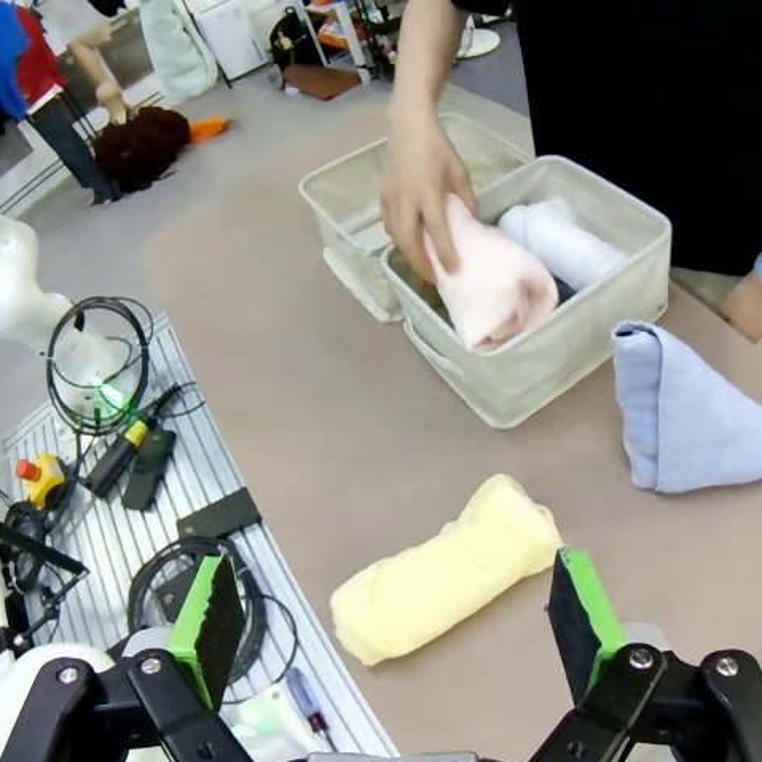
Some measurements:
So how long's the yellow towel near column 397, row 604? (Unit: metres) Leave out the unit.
0.228

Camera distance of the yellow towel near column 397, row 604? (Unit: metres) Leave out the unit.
0.498

